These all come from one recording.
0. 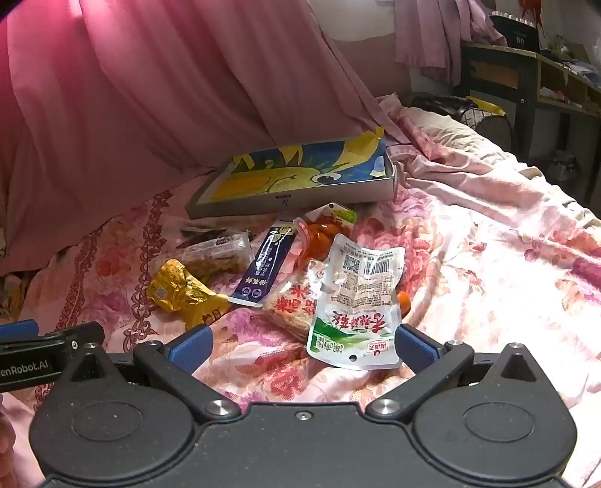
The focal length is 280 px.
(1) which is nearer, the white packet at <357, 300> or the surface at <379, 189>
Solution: the white packet at <357, 300>
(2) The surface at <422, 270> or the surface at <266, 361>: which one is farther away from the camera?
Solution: the surface at <422, 270>
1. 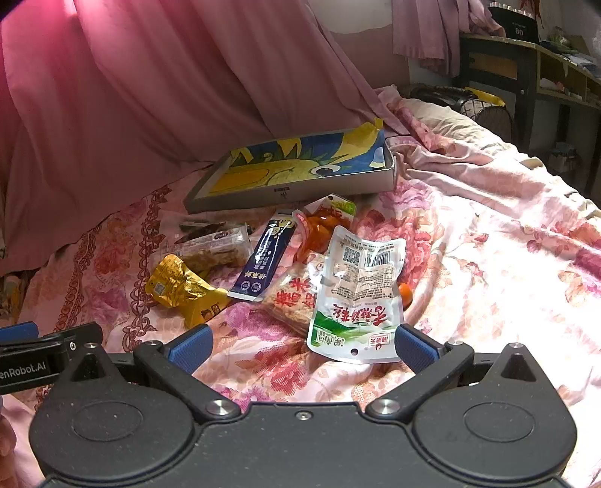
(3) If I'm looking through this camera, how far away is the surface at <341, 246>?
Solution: 326 millimetres
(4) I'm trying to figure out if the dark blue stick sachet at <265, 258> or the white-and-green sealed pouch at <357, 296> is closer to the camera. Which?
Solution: the white-and-green sealed pouch
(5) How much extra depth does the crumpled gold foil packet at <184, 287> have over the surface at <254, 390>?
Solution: 82 millimetres
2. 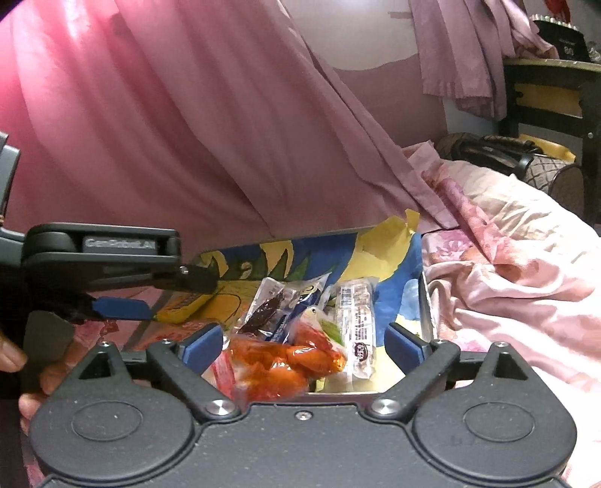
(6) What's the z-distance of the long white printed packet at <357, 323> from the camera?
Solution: 241 millimetres
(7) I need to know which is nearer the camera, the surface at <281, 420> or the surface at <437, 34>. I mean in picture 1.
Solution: the surface at <281, 420>
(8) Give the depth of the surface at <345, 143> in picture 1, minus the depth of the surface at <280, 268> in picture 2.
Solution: 160 millimetres
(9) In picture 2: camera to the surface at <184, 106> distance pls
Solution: 405 millimetres
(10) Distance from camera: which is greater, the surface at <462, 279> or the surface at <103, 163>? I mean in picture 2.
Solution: the surface at <103, 163>
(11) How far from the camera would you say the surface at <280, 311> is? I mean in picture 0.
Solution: 296 millimetres
